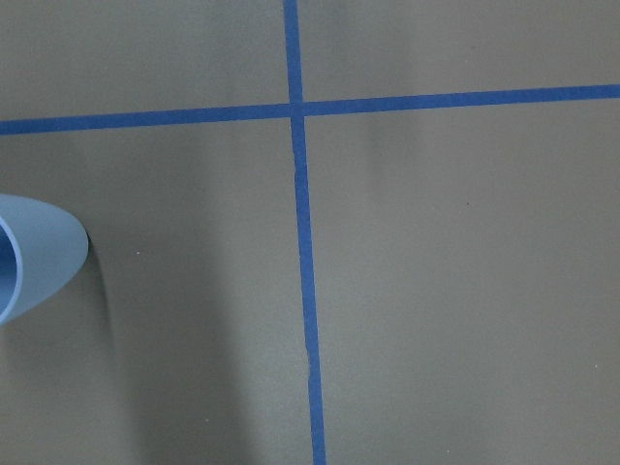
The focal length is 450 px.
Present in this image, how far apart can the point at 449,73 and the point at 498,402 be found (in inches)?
10.21

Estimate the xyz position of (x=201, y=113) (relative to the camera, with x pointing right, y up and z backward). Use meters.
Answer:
(-0.079, 0.085, -0.324)

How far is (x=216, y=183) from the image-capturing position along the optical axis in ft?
1.083

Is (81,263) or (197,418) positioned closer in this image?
(81,263)

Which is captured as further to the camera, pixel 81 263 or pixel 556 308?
pixel 556 308

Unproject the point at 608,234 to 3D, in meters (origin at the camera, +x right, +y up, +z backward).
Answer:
(0.232, -0.003, -0.347)

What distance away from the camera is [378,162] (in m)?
0.334

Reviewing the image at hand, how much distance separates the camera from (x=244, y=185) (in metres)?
0.331

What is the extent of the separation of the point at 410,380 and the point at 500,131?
0.203 metres

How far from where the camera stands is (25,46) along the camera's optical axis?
1.033 feet

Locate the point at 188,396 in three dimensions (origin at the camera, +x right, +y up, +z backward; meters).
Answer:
(-0.094, -0.128, -0.346)

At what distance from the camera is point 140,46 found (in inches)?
12.53

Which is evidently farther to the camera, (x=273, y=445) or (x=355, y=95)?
(x=273, y=445)

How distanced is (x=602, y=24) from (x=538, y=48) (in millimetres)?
52

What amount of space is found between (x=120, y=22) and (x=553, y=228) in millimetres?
354

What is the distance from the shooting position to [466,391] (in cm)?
35.5

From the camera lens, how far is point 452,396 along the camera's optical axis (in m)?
0.355

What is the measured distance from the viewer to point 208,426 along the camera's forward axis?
1.146 ft

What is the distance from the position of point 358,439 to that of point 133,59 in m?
0.334

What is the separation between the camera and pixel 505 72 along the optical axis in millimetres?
331

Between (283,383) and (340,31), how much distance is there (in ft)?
0.877
